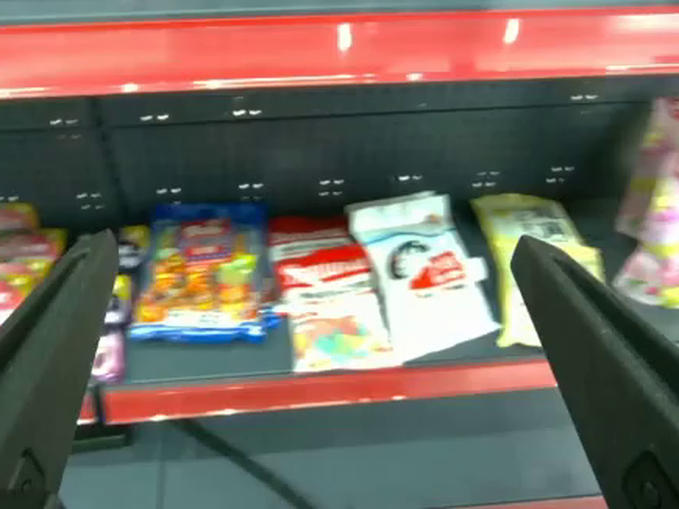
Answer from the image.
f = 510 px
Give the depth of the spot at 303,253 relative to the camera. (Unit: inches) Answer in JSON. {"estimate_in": 27.9}
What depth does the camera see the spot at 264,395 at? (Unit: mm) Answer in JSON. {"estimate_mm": 599}
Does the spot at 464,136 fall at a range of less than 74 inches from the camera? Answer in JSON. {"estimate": true}
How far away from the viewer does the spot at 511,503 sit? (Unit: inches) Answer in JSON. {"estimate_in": 36.4}
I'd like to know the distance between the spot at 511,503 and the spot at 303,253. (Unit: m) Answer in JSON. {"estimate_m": 0.604}
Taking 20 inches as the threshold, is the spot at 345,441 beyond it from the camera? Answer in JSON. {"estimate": true}
